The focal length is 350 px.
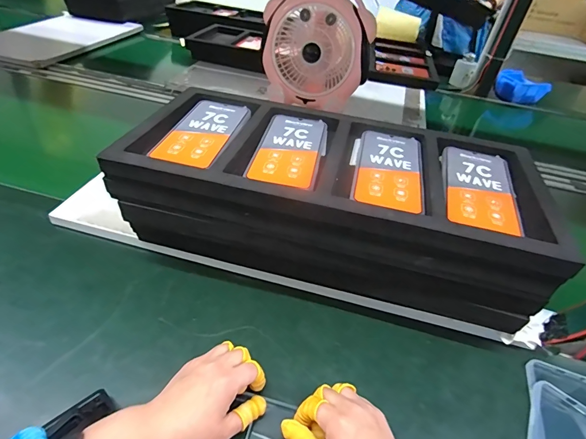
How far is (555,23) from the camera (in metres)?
1.82

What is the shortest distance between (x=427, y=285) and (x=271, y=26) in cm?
66.1

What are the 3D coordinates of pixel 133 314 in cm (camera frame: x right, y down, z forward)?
(-19.8, 11.8, 42.9)

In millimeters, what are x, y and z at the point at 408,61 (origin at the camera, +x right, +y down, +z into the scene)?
(397, -543, 1187)

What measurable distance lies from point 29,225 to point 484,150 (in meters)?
0.66

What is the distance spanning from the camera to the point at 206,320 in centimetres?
43.2

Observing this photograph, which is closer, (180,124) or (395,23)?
(180,124)

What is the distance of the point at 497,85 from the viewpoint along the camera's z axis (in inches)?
43.16

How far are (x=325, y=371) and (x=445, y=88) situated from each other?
112.1 cm

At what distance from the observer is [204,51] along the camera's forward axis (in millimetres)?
1065

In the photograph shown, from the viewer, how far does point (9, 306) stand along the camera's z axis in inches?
16.86

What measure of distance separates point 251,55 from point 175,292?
2.883ft

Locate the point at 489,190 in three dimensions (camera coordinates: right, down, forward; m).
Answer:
(0.226, -0.034, 0.397)

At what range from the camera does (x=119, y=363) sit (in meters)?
0.39

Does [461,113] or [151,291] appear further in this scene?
[461,113]

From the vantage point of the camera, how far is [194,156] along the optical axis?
0.40 m

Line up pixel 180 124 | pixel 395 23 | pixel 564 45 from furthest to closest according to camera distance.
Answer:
pixel 564 45
pixel 395 23
pixel 180 124

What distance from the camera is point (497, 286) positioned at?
0.35 meters

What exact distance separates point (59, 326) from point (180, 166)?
24.7 centimetres

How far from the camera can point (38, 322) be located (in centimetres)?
41.3

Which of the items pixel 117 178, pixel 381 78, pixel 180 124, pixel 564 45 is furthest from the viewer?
pixel 564 45

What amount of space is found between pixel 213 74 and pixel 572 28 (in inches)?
74.75

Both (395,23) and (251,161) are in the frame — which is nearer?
(251,161)
